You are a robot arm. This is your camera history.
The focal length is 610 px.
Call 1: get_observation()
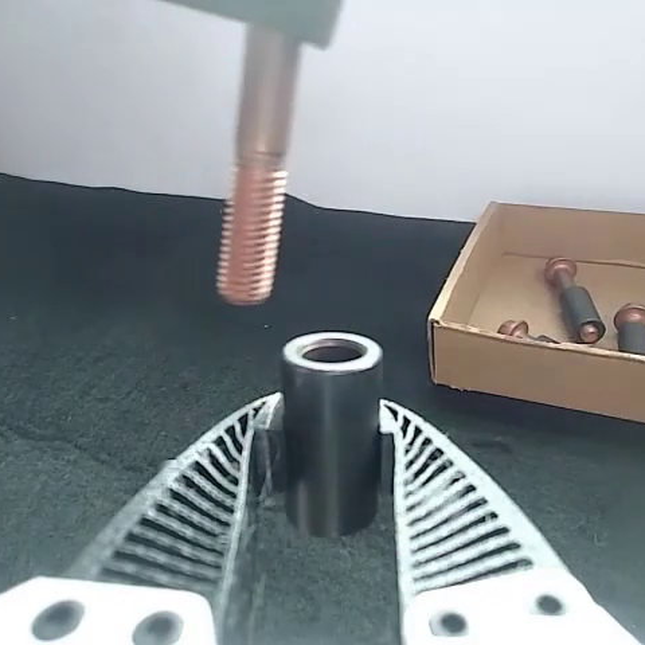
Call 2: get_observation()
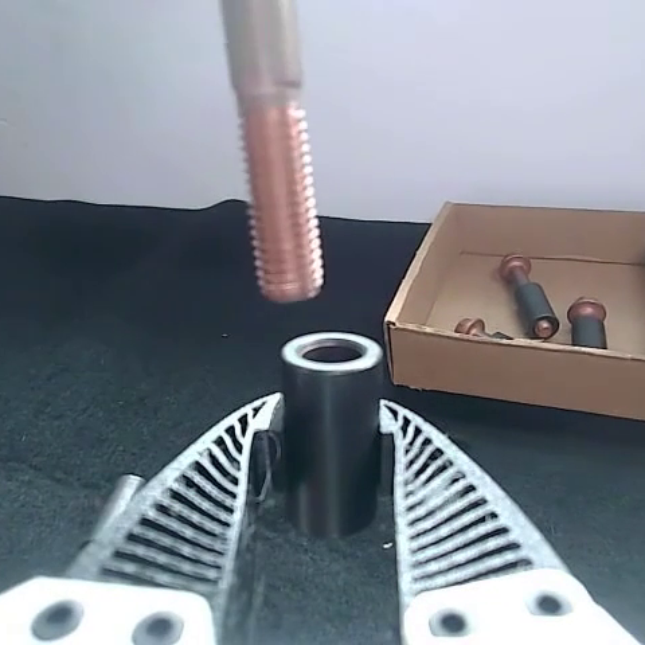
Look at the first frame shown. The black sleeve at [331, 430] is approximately 19 millimetres in width.
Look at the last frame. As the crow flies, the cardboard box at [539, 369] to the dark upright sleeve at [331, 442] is 195 millimetres.
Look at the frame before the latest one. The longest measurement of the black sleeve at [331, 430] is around 41 millimetres.
